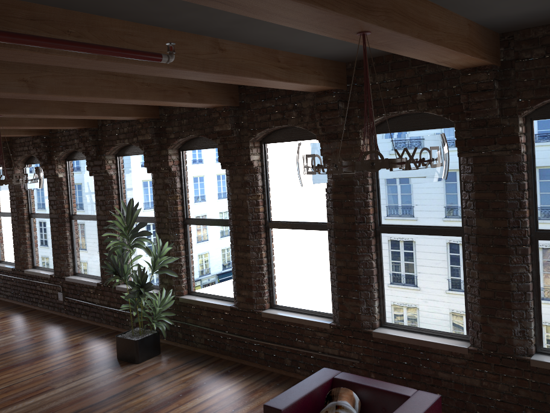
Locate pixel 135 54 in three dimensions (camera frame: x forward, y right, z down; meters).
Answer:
(2.59, -0.69, -0.75)

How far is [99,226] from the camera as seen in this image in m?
8.36

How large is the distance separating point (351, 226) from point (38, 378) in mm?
4251

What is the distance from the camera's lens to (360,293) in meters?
5.53

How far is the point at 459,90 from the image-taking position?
461 centimetres

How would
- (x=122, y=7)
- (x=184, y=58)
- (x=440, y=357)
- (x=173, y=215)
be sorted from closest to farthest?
(x=122, y=7) < (x=184, y=58) < (x=440, y=357) < (x=173, y=215)

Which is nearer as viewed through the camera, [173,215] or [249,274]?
[249,274]

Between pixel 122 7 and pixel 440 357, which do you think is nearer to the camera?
pixel 122 7

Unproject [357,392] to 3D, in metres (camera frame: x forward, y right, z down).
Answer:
(4.47, 0.68, 1.52)

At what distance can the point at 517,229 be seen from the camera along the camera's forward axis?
4.53m

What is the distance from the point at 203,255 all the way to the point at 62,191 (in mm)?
3422

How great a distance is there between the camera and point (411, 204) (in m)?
5.27

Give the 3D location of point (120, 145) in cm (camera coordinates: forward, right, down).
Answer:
(784, -229, -91)

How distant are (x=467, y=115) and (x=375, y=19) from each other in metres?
2.12

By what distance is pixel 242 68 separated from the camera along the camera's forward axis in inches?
161

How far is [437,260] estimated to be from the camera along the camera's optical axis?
514 cm

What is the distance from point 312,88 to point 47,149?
5781 millimetres

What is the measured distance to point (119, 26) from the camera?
3.22m

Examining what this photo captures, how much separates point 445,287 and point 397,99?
5.98 feet

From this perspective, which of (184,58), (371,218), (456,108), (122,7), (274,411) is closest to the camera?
(122,7)

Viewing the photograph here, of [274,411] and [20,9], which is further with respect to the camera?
[274,411]

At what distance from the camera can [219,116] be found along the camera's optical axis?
6.19m

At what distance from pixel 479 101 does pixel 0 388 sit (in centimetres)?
606
